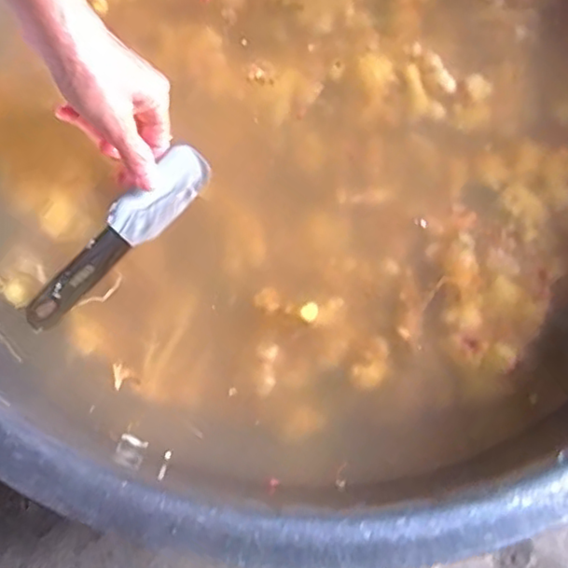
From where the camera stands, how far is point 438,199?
0.497 metres

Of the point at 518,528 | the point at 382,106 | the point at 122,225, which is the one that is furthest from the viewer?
the point at 382,106

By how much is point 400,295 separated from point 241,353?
0.400 feet

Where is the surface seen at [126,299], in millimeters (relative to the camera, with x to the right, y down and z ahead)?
(-117, 12, 482)

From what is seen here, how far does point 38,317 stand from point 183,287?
0.342 ft

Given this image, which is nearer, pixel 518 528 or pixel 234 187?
pixel 518 528

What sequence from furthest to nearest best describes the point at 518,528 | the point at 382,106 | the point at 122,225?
1. the point at 382,106
2. the point at 122,225
3. the point at 518,528

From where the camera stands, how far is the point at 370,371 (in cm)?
45.9

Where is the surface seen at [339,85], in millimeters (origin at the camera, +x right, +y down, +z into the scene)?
(43, -157, 524)

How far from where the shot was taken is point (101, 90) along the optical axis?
405mm

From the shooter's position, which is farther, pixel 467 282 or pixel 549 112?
pixel 549 112

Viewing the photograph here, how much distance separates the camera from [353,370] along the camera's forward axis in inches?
18.13

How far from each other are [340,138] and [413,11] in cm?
12.5

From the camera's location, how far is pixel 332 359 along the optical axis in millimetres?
462

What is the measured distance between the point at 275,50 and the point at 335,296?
0.214 metres

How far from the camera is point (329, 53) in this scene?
21.04 inches

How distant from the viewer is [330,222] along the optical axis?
507 millimetres

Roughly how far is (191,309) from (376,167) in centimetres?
17.8

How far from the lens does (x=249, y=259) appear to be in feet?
1.646

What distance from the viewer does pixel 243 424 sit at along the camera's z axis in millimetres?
456

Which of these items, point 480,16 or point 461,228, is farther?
point 480,16

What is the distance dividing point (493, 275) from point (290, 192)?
165 mm

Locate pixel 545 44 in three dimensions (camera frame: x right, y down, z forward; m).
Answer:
(0.207, -0.190, 0.533)
